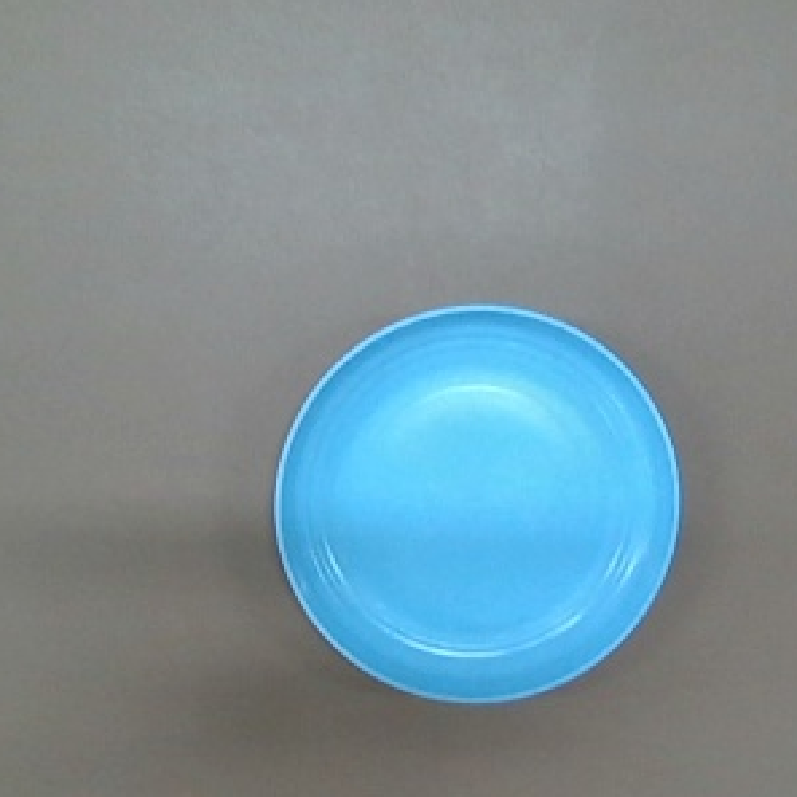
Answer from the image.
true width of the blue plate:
7.8 in
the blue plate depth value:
20.6 in
